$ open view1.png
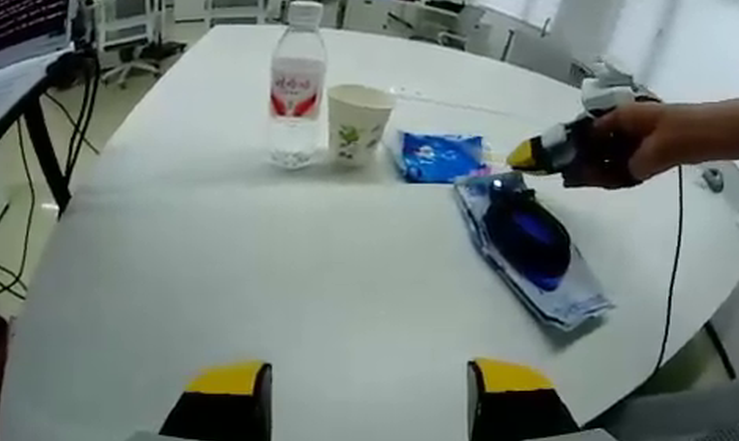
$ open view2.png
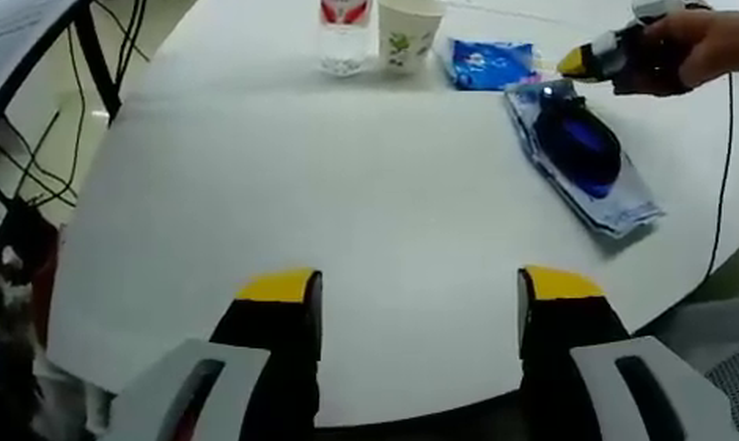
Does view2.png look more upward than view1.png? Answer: No
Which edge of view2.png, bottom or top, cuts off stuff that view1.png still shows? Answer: Top
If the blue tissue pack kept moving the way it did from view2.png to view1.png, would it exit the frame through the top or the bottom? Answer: The bottom
